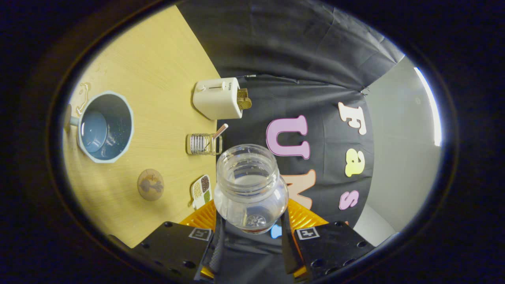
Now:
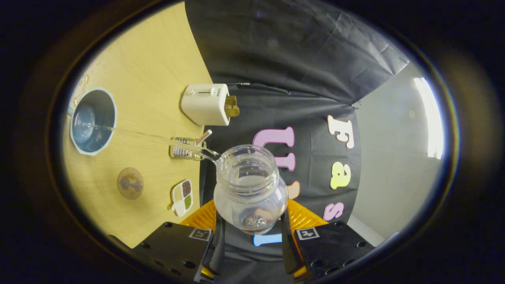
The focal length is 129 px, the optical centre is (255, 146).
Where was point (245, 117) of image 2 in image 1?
[257, 108]
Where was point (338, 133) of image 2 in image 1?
[350, 119]
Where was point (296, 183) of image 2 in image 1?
[311, 171]
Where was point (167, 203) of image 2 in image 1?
[187, 201]
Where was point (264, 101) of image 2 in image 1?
[273, 92]
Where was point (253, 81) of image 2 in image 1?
[260, 73]
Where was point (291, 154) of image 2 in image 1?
[305, 143]
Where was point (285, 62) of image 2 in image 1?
[290, 52]
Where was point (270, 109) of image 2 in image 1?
[280, 99]
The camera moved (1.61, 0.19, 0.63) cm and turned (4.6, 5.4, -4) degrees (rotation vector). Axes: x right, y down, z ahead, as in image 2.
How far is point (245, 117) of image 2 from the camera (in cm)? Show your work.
In image 1: (257, 108)
Lens distortion: too large to triangulate
Estimated depth: about 89.2 cm
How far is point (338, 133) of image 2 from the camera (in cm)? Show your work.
In image 1: (350, 119)
Lens distortion: too large to triangulate
Estimated depth: about 92.5 cm
